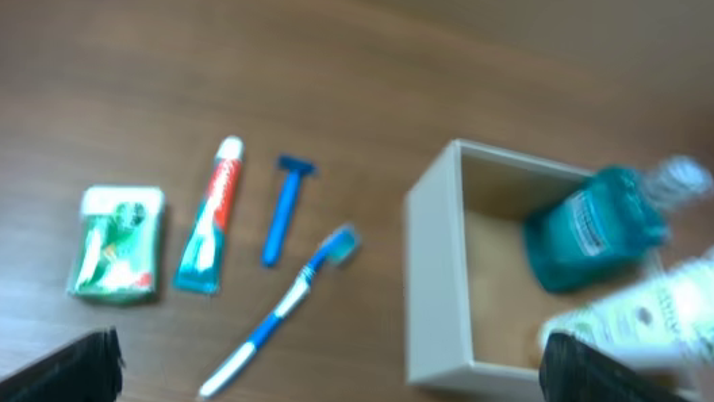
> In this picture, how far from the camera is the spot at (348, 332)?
0.379 m.
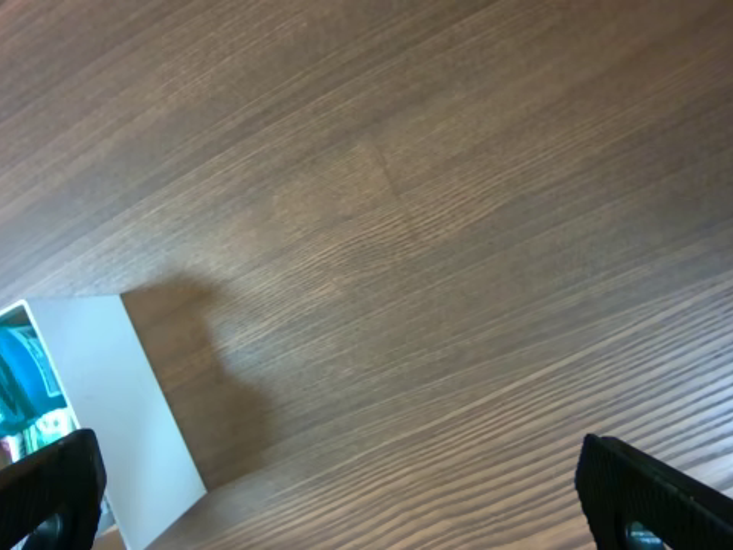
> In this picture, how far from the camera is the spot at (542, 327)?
0.370 m.
